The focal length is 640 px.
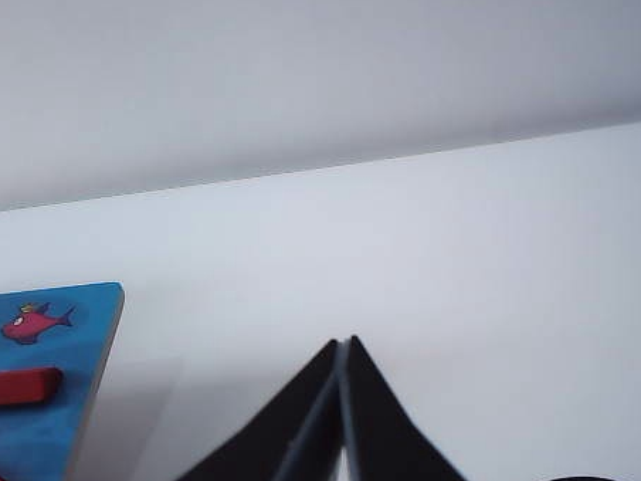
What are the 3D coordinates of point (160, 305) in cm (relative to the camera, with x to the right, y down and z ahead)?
(-9.6, 4.0, 40.3)

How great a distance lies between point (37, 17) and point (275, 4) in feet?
0.629

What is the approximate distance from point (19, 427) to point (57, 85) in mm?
397

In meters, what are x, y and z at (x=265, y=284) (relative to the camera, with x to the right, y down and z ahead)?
(-0.033, 0.027, 0.399)

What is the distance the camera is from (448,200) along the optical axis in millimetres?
449

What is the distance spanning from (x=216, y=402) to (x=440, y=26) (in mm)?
364

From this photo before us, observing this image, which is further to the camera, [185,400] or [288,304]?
[288,304]

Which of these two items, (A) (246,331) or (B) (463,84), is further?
(B) (463,84)

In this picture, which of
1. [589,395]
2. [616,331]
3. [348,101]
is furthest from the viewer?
[348,101]

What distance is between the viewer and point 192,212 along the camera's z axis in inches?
20.61

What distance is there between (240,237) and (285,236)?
3.5 cm

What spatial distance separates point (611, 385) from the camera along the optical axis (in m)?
0.263

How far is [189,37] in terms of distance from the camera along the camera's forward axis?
0.546m

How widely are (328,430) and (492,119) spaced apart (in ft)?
1.623

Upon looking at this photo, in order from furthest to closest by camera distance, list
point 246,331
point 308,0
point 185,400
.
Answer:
1. point 308,0
2. point 246,331
3. point 185,400

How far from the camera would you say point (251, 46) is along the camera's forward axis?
1.791 ft

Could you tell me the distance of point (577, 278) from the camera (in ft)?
1.097

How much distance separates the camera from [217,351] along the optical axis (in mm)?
346

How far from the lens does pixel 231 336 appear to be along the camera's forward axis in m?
0.356

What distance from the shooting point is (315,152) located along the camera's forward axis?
59.1 cm

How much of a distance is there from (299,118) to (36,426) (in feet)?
1.251

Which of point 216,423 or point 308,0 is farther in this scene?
point 308,0

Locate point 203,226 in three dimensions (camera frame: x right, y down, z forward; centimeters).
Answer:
(-8.7, -1.1, 49.6)
